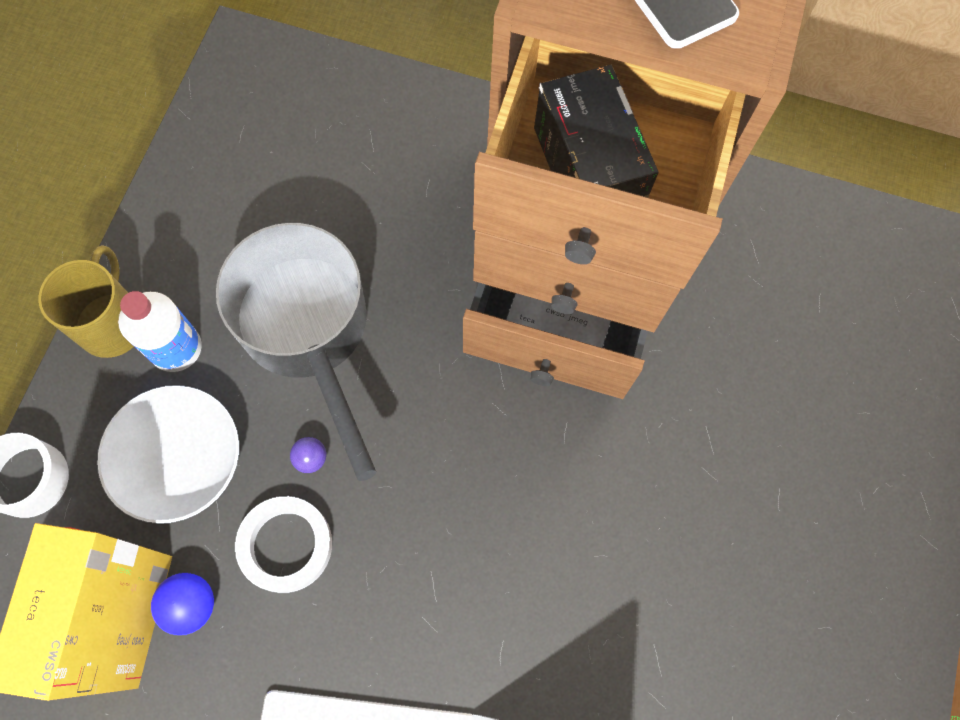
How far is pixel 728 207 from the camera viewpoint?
1.18 metres

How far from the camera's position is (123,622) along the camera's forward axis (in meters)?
0.91

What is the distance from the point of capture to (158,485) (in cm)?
104.4

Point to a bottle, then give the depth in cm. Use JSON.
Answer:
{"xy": [159, 330], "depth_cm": 99.2}

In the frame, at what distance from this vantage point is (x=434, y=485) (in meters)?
1.06

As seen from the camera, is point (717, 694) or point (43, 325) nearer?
point (717, 694)

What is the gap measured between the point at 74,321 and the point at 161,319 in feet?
0.60

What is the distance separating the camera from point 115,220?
1.16 m

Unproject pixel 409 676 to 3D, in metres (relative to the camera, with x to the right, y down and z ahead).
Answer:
(-0.080, 0.359, 0.988)

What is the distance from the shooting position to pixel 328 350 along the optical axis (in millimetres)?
1033

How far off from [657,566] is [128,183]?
1643 millimetres

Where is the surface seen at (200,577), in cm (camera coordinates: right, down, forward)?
(-31.6, 24.6, 98.4)

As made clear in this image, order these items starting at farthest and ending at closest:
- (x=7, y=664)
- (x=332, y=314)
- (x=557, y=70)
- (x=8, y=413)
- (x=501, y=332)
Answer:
(x=8, y=413), (x=332, y=314), (x=501, y=332), (x=557, y=70), (x=7, y=664)

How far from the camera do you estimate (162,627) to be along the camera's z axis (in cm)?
95.3

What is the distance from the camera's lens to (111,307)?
1.01m

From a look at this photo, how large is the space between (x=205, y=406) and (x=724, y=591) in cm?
65.6

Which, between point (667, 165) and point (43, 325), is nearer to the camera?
point (667, 165)

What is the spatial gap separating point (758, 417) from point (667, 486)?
0.488 ft

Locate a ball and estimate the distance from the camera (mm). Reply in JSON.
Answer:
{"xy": [182, 604], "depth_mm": 944}
